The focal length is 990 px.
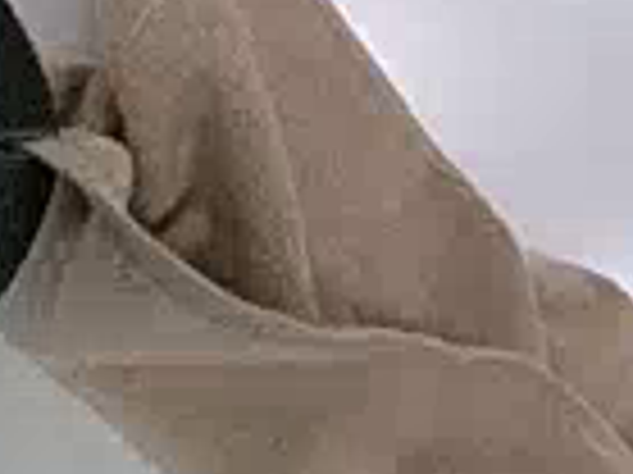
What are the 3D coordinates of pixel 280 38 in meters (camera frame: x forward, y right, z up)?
(0.356, -0.013, 0.072)

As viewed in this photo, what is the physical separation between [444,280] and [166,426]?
5.06 inches

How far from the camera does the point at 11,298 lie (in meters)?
0.28

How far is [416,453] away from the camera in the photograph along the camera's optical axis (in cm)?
34.6

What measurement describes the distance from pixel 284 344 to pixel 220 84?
0.08 m

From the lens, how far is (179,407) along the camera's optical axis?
0.994 ft

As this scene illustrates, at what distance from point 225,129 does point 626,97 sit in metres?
0.36

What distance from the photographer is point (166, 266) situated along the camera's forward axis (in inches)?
10.58

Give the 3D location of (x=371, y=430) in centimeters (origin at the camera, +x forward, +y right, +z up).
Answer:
(33.5, 1.9, -6.4)

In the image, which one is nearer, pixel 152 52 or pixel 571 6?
pixel 152 52

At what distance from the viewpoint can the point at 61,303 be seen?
0.926 ft

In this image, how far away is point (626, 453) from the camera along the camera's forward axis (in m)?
0.39

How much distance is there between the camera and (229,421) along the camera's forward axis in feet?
1.02

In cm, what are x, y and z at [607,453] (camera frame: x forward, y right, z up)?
(37.9, 11.2, -8.2)

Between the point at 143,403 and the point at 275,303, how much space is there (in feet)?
0.16

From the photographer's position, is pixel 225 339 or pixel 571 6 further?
pixel 571 6

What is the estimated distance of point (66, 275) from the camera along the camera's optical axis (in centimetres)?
28.2

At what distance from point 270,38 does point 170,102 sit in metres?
0.07

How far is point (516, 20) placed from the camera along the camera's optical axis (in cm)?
51.8

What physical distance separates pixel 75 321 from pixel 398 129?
155 millimetres
